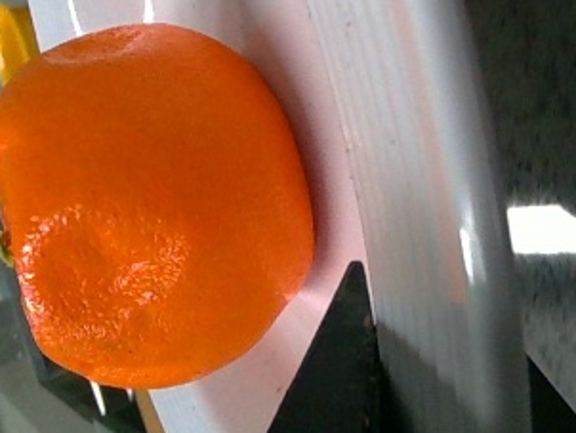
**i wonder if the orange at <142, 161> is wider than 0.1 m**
no

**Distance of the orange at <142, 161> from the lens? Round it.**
around 14 cm

